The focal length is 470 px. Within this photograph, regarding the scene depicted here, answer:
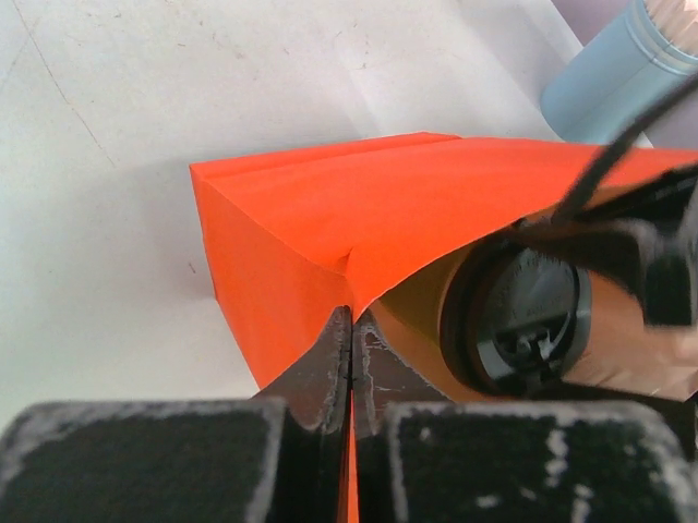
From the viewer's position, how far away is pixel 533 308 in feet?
0.740

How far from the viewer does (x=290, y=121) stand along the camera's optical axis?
47.0 cm

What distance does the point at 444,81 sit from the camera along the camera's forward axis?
55.9 centimetres

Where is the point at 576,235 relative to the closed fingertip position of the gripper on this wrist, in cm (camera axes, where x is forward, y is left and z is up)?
(1.0, -7.7, 2.7)

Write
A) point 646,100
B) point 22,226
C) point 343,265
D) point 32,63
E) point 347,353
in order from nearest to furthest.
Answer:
point 347,353
point 343,265
point 22,226
point 32,63
point 646,100

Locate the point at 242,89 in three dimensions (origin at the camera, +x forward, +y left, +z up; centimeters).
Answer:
(46.6, 10.5, 17.0)

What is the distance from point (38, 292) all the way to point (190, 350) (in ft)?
0.382

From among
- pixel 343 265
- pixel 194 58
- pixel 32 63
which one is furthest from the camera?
pixel 194 58

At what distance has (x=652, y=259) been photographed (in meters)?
0.114

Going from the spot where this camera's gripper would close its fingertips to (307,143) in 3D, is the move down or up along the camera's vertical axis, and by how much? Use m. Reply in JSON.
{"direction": "up", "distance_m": 0.136}

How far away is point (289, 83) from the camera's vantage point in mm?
488

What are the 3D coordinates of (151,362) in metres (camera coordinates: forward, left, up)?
(0.352, 0.148, -0.076)

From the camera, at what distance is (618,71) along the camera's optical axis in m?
0.500

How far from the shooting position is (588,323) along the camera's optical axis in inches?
9.40

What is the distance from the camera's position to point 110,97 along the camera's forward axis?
42.0cm

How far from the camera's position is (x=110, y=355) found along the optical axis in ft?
1.134

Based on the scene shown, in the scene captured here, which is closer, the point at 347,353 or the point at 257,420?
the point at 257,420

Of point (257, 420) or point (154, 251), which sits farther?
point (154, 251)

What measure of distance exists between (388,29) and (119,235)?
0.393 metres

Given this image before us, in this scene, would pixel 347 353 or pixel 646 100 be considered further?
pixel 646 100

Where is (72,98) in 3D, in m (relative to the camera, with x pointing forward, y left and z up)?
(0.409, 0.240, 0.142)

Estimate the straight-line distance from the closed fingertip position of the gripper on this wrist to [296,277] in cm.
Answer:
3.2

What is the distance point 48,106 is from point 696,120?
0.790 m

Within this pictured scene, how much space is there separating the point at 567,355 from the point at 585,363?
0.013 meters

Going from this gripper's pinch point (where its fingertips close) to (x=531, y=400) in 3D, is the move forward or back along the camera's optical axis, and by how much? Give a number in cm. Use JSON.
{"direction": "forward", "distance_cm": 7.4}

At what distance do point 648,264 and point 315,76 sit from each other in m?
0.447

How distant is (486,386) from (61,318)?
0.302 m
